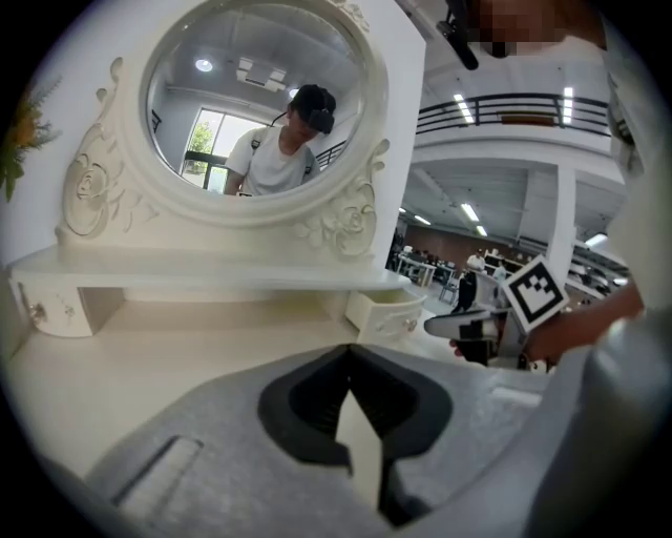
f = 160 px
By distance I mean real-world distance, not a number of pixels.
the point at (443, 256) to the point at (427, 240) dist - 0.73 meters
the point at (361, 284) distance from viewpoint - 0.25 meters
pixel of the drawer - (386, 313)
